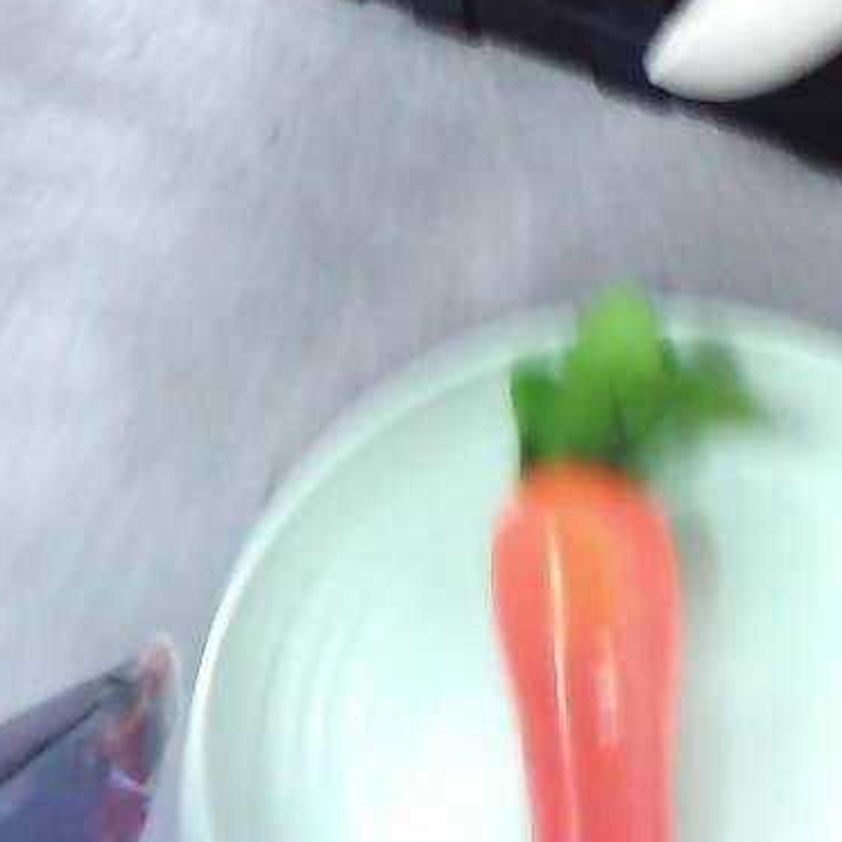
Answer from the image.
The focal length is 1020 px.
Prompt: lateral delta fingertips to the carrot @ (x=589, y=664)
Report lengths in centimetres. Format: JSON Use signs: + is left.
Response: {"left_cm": -1.1}

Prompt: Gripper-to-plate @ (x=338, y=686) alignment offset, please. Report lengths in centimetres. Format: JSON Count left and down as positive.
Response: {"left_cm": 5.0, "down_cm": 7.2}

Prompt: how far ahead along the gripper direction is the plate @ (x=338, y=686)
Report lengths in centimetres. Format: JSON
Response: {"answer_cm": 10.9}

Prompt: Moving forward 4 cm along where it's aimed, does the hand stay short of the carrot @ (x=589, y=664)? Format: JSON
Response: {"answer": true}

